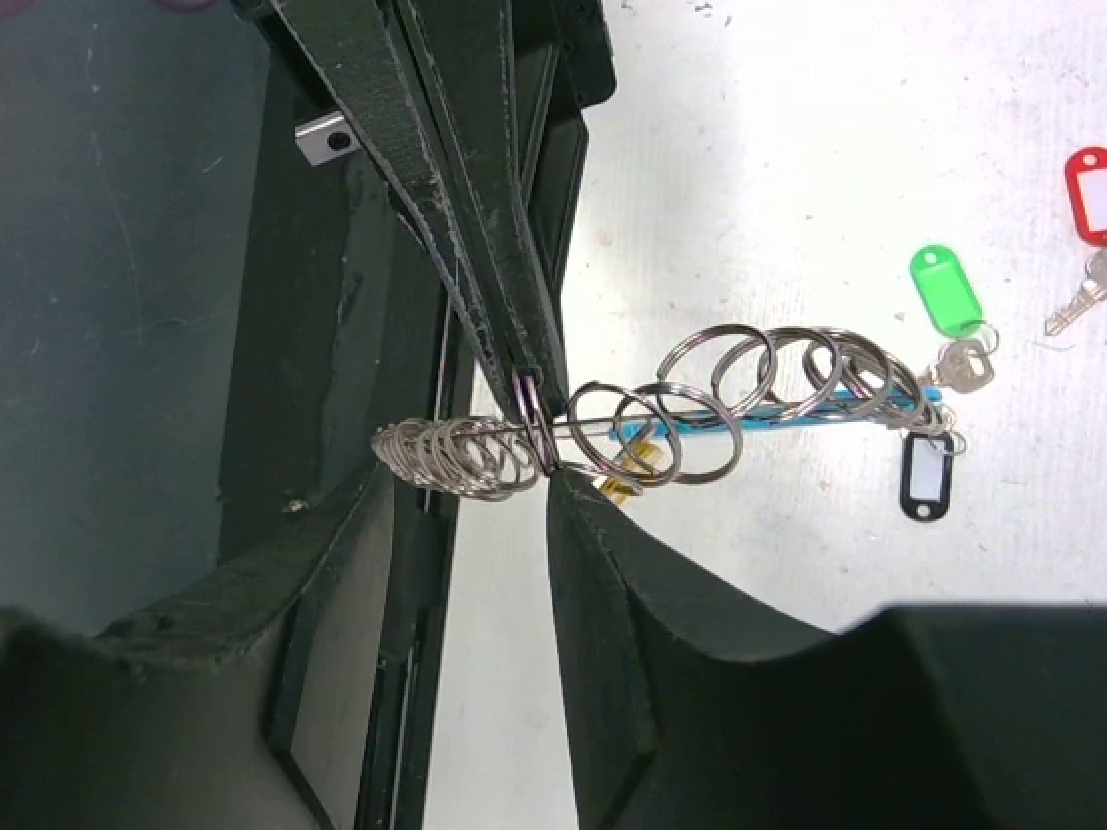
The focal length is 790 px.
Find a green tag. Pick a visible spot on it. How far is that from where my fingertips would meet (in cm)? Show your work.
Where the fingertips would meet: at (468, 486), depth ≈ 14.9 cm
Green tag: at (940, 281), depth ≈ 39.1 cm
Forward = object depth − fingertip depth = 39.1 − 14.9 = 24.2 cm
Right of the fingertips ≈ 23.3 cm
Down from the fingertips ≈ -7.2 cm
Total distance = √(forward² + right² + down²) = √(24.2² + 23.3² + (-7.2)²) = 34.4 cm
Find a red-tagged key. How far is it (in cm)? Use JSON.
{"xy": [1096, 186], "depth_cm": 37.7}
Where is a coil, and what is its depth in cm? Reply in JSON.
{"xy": [512, 454], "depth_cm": 16.7}
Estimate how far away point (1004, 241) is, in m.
0.39
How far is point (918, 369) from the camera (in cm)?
39.4
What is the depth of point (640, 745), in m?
0.07
